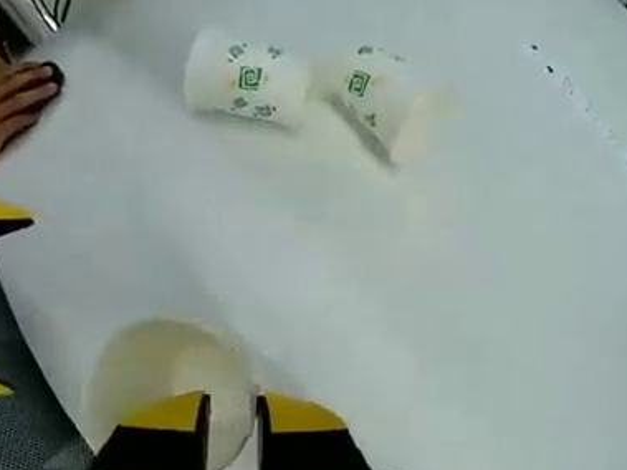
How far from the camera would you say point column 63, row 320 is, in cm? 22.3
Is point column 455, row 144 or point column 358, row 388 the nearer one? point column 358, row 388
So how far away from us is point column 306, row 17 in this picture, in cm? 31.3
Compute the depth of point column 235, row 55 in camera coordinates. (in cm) 22.0
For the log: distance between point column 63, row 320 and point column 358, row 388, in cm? 23.6
